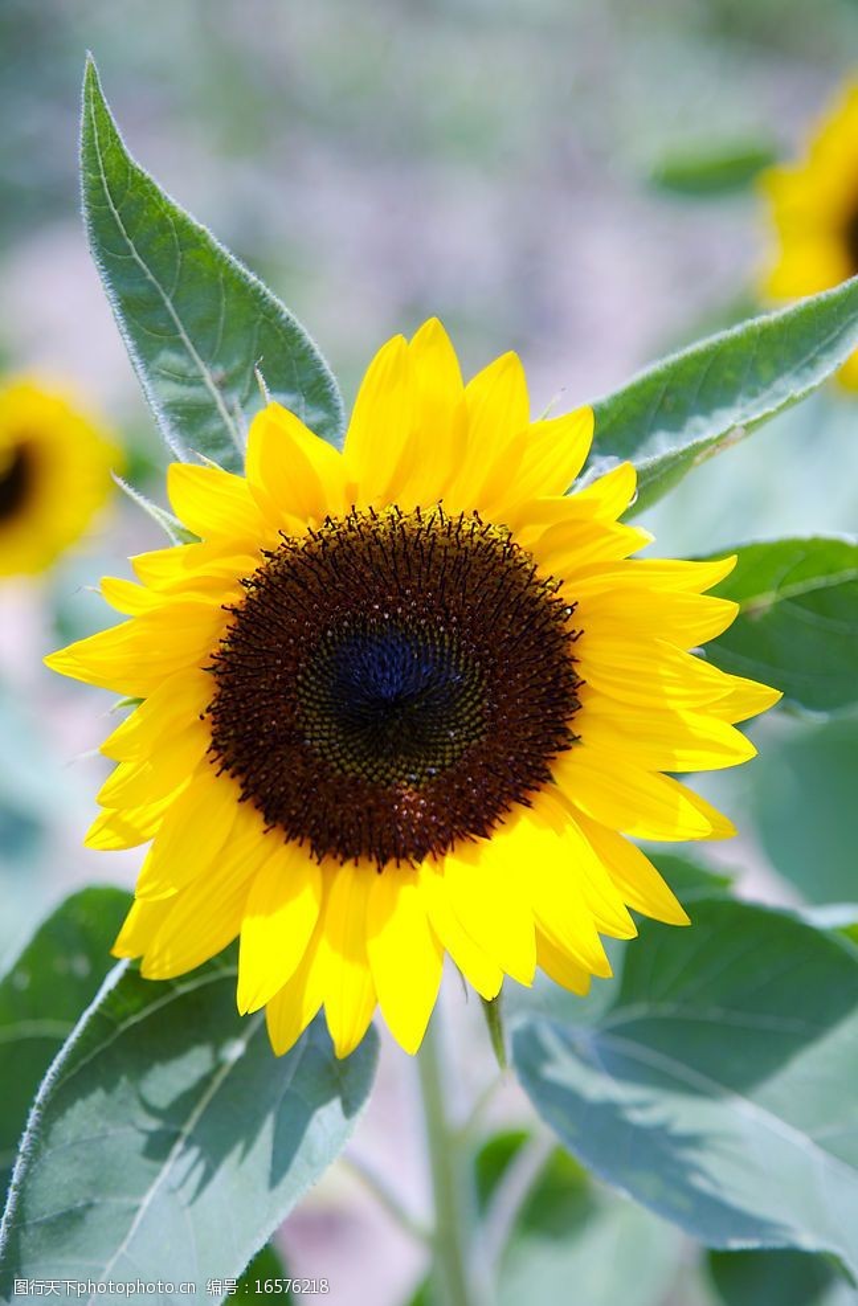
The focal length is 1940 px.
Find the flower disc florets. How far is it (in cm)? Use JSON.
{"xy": [393, 684], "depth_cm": 41.4}
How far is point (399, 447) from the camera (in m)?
0.364
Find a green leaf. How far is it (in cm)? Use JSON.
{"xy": [192, 310], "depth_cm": 37.5}
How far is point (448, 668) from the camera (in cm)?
41.3
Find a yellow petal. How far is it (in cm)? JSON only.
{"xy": [347, 957], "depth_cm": 38.1}
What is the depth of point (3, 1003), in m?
0.415
